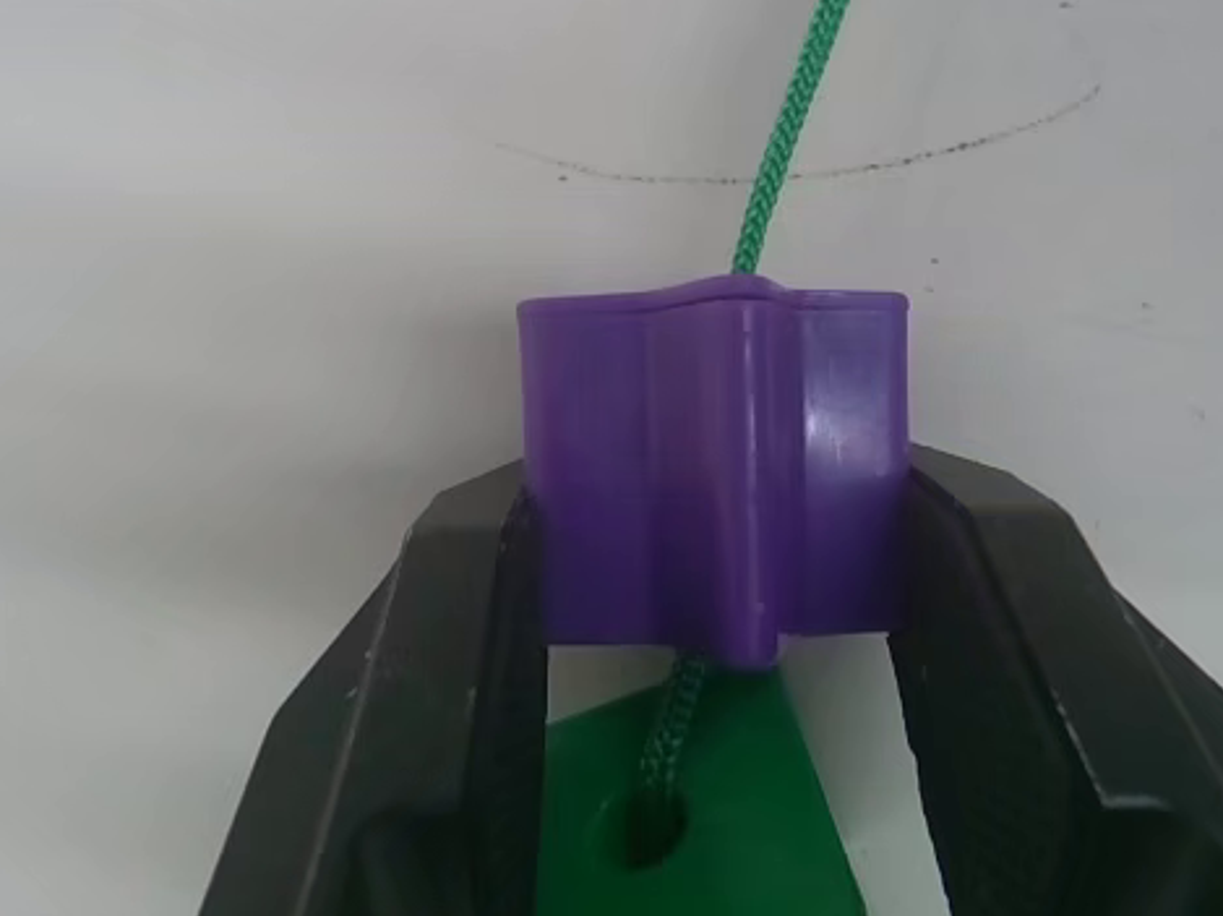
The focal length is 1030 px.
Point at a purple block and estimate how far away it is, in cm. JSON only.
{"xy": [715, 463], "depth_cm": 8.1}
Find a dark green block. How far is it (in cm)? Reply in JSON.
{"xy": [689, 865], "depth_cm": 8.7}
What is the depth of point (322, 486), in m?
0.110
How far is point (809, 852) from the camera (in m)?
0.087
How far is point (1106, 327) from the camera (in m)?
0.103
